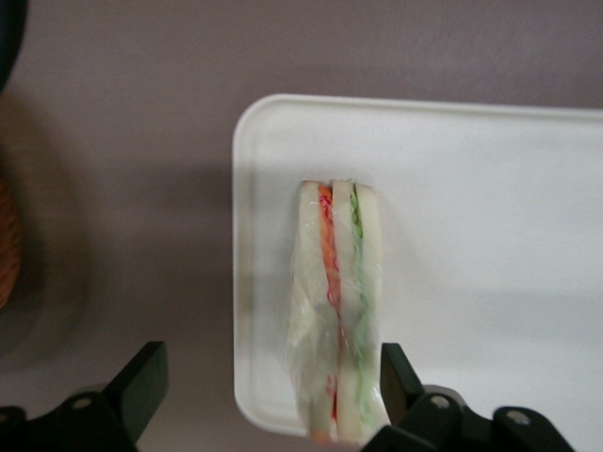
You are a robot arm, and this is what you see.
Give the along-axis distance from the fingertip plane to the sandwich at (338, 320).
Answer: about 1.5 inches
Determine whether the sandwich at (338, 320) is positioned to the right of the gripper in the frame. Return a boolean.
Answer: true
